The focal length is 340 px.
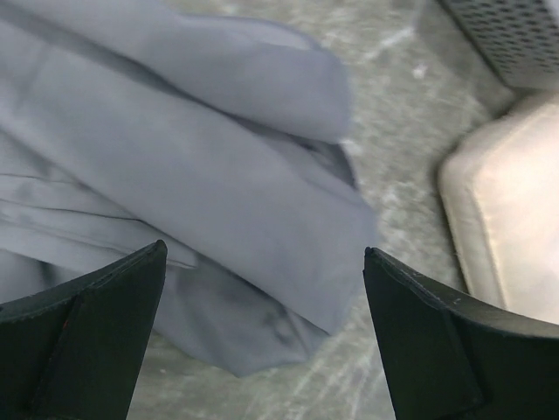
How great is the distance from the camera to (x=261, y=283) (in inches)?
8.76

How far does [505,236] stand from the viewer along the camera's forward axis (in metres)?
0.327

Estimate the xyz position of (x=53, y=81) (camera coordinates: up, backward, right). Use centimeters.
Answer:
(5.9, -15.3, -10.2)

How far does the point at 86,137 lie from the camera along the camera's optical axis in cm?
15.9

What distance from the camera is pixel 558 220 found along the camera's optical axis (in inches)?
13.10

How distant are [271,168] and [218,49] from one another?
7.8cm

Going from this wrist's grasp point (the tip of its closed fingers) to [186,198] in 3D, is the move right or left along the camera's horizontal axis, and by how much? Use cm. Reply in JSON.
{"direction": "left", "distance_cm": 4.4}

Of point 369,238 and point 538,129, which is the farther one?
point 538,129

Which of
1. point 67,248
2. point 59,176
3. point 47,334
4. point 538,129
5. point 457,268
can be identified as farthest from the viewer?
point 457,268

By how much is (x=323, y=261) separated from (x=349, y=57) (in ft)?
0.594

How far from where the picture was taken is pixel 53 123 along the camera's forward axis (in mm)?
152

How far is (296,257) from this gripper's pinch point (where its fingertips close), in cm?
9.3

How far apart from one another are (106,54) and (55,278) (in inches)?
5.30

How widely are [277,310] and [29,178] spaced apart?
0.595 ft

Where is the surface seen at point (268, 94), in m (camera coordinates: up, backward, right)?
(0.068, -0.196, -0.006)

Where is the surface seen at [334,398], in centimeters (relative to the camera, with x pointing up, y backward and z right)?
(-18.2, -33.2, 5.5)

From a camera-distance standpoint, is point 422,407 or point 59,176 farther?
point 59,176

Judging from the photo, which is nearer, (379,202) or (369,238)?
(369,238)

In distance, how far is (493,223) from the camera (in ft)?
1.058

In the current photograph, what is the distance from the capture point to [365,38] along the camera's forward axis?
30.7 centimetres

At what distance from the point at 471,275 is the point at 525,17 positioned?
25.0cm

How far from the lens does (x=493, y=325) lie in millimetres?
68

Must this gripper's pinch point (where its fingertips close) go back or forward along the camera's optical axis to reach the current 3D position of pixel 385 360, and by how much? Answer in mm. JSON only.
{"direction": "back", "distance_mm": 30}

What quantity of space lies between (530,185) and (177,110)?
1.047 ft

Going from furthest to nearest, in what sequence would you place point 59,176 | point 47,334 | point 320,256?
point 320,256, point 59,176, point 47,334

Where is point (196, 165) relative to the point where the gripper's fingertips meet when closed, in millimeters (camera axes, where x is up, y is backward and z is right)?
(43, -40, -39)

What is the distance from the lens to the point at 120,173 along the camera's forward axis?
0.547 ft
